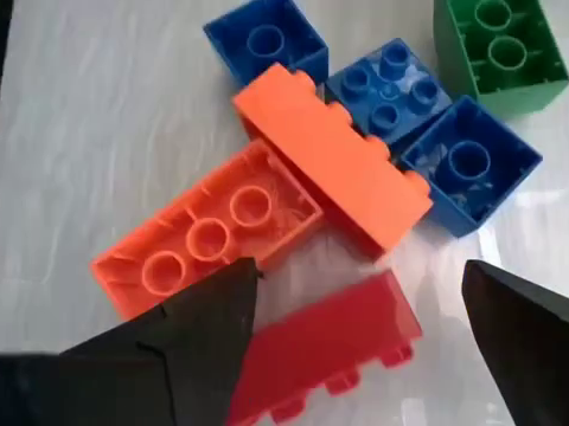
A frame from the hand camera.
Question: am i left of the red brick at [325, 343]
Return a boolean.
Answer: False

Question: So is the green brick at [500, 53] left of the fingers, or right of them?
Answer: Right.

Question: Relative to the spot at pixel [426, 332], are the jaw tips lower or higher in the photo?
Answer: The jaw tips are higher in the photo.

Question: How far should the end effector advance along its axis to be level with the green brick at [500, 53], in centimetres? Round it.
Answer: 4 centimetres.

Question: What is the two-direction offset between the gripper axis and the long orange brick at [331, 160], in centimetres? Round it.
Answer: 1 centimetre left, then 3 centimetres up.

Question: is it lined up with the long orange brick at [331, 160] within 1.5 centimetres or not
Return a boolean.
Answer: False

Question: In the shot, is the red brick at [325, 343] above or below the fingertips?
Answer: In the shot, the red brick at [325, 343] is below the fingertips.

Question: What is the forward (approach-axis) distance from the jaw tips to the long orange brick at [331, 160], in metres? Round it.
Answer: 0.01 metres.

